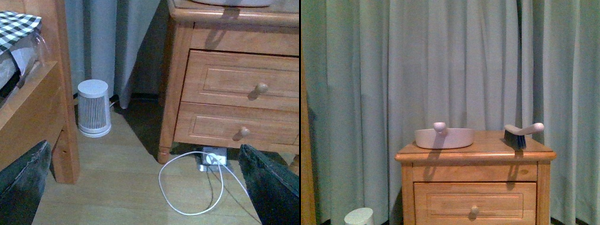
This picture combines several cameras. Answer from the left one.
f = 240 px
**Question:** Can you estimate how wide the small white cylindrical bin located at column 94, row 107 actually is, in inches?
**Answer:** Around 4.6 in across.

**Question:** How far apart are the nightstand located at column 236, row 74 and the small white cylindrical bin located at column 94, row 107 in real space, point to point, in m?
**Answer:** Just about 0.478 m.

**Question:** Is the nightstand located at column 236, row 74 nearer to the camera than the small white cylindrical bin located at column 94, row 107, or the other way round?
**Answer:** It's the nightstand.

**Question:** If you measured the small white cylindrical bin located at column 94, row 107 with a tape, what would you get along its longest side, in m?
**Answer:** Roughly 0.219 m at its longest.

